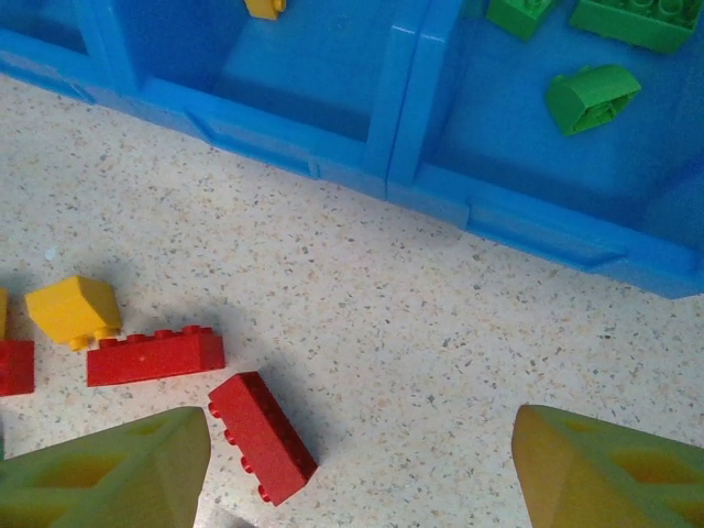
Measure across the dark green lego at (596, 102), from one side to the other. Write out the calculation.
Physical size ~ 3.4 cm
Opposite edges: (584, 68), (604, 123)
Size in the image = sqrt((604 - 584)**2 + (123 - 68)**2) = 59 px
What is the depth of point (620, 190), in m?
0.246
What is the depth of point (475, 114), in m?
0.262
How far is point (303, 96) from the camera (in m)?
0.276
